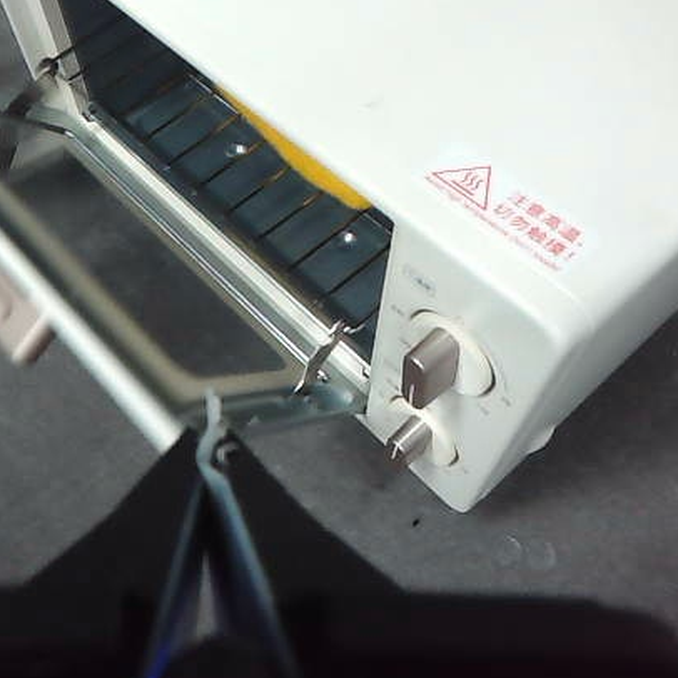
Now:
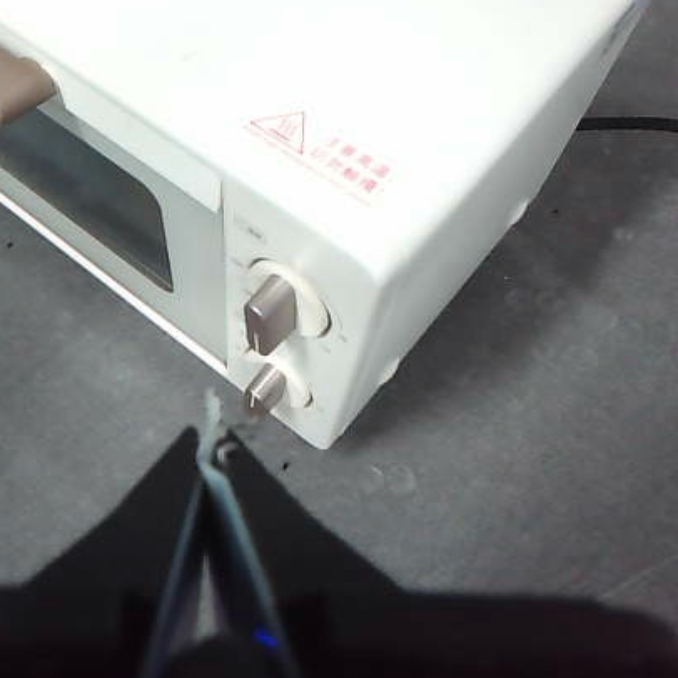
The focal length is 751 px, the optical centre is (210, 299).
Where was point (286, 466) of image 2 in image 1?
[416, 523]
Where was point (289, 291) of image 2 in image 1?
[453, 346]
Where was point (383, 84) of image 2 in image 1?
[576, 145]
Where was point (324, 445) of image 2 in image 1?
[463, 508]
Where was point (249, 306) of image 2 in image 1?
[410, 357]
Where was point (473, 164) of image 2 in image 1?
[671, 236]
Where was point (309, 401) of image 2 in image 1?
[454, 460]
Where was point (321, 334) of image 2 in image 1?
[482, 394]
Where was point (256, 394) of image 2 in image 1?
[399, 446]
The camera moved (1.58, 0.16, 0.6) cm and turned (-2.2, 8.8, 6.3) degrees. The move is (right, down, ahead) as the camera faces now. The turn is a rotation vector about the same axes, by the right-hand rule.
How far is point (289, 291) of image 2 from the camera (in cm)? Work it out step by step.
In image 1: (453, 346)
Lens distortion: small
Corrected for the turn = (453, 346) rotated by (2.2, -8.8, -6.3) degrees = (333, 296)
Disparity in x = 333 - 289 = 44 px
Pixels from centre = 333 - 210 = 123 px
Depth = (focal length * move right - pixels from centre * move ahead) / disparity = (751 * 1.58 - 123 * 0.6) / 44 = (1186.58 - 73.8) / 44 = 1112.78 / 44 = 25.3 cm
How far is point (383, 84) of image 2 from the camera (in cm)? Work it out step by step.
In image 1: (576, 145)
Lens distortion: small
Corrected for the turn = (576, 145) rotated by (2.2, -8.8, -6.3) degrees = (426, 93)
Disparity in x = 426 - 383 = 43 px
Pixels from centre = 426 - 210 = 216 px
Depth = (focal length * move right - pixels from centre * move ahead) / disparity = (751 * 1.58 - 216 * 0.6) / 43 = (1186.58 - 129.6) / 43 = 1056.98 / 43 = 24.6 cm
